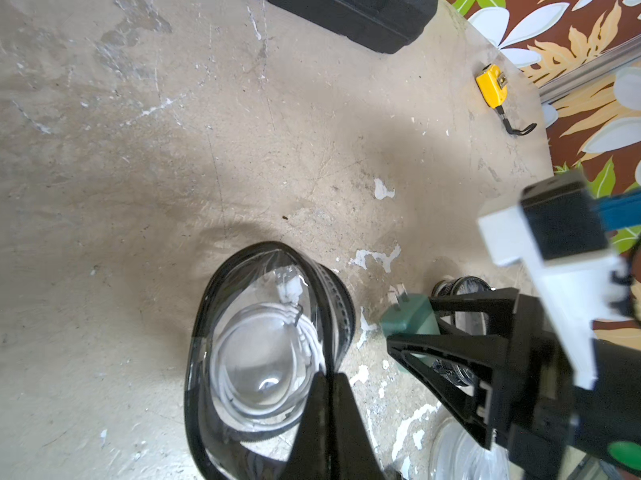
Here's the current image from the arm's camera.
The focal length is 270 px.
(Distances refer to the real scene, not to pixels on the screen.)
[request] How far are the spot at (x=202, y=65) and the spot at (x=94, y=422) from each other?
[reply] around 210 mm
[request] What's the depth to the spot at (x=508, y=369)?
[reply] around 136 mm
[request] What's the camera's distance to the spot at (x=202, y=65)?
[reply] around 192 mm
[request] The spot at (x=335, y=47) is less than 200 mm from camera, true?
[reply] no
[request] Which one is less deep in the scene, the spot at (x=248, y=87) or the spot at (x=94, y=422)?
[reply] the spot at (x=94, y=422)
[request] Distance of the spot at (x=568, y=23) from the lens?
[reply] around 483 mm
